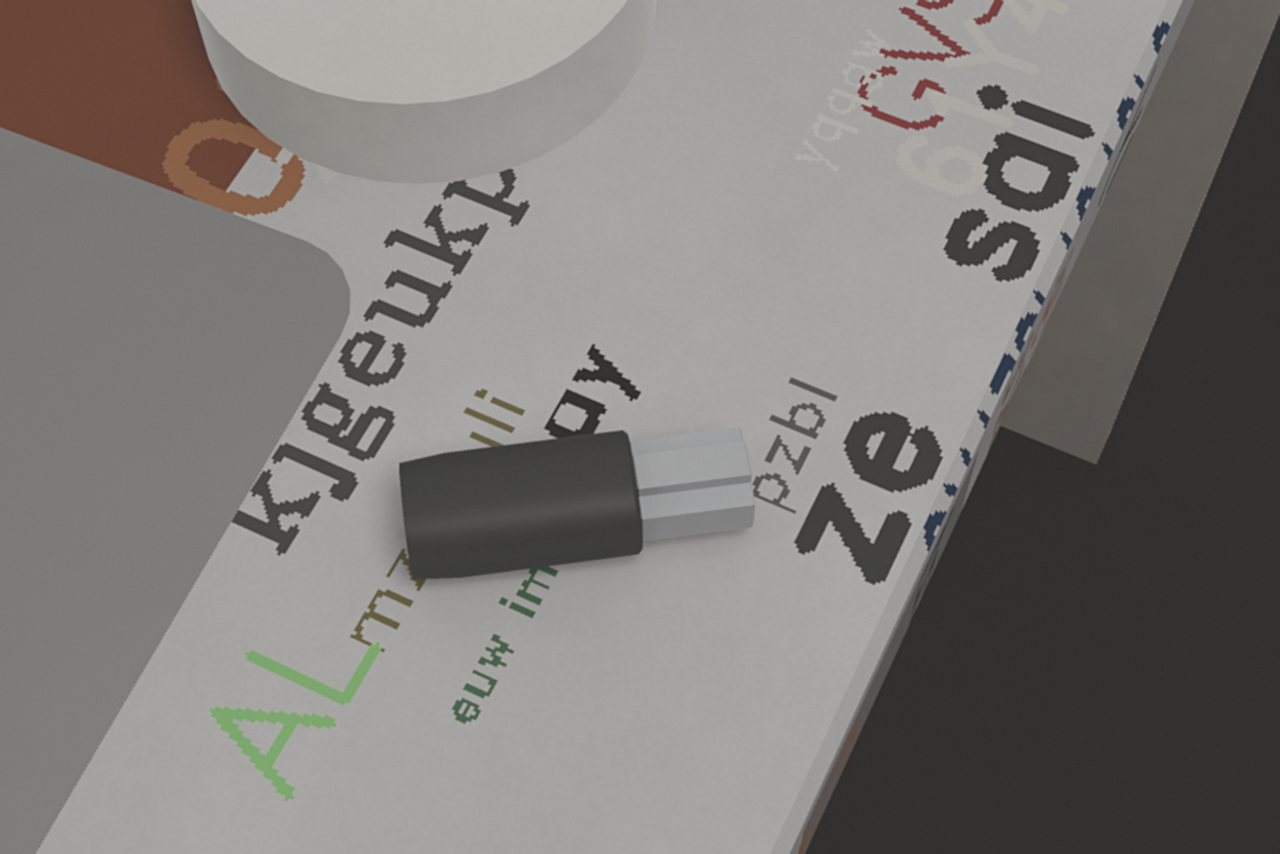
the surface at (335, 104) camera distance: 289 mm
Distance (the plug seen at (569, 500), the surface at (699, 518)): 18 mm
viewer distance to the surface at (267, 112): 300 mm
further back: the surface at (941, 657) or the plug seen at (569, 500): the surface at (941, 657)
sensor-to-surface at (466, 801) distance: 258 mm
